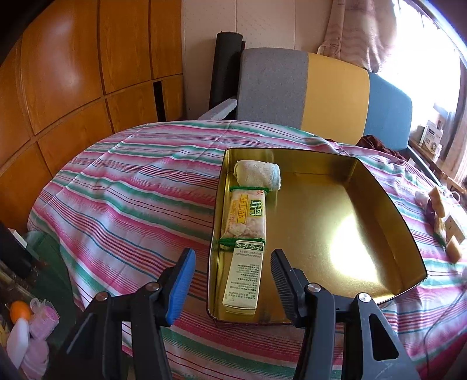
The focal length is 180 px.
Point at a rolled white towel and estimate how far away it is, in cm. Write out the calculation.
Position in the image: (257, 175)
Edge pixels: (233, 171), (280, 178)
Apparent size = √((280 - 233)² + (178 - 171)²) = 48 px
Real size ≈ 7.6 cm
Depth = focal length × real size / apparent size = 180 × 7.6 / 48 = 28.5 cm
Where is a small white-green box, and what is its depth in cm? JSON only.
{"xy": [244, 276], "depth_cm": 15.6}
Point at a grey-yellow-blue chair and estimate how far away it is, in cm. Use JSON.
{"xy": [321, 91], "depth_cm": 73.6}
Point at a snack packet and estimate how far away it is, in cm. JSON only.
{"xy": [247, 216], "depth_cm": 22.8}
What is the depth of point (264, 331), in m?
0.145
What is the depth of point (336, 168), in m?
0.321
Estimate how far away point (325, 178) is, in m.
0.329
